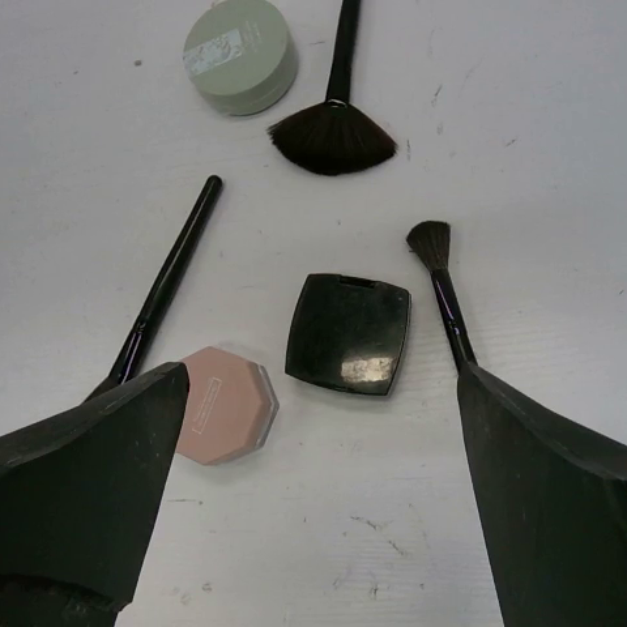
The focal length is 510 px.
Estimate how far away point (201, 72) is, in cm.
34.4
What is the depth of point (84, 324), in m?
0.355
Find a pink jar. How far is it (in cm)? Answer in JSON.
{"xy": [222, 405], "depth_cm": 29.1}
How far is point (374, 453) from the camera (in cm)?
29.6
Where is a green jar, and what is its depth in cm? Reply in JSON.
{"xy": [239, 55], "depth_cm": 34.0}
